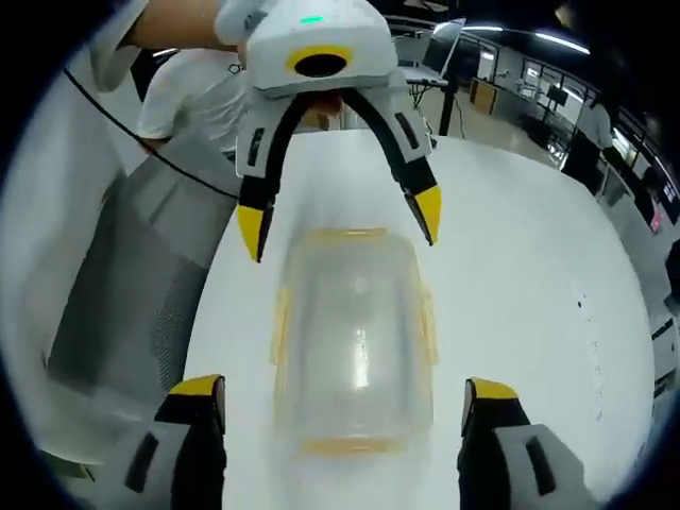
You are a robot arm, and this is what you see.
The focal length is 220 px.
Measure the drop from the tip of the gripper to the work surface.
8.8cm
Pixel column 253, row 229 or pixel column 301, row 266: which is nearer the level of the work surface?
Pixel column 301, row 266
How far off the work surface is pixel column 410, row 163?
14.8cm
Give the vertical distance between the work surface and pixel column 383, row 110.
18.2cm
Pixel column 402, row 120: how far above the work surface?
17.6cm
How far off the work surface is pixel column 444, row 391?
0.0cm
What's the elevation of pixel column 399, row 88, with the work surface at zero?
19.7cm
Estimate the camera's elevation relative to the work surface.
22.6cm
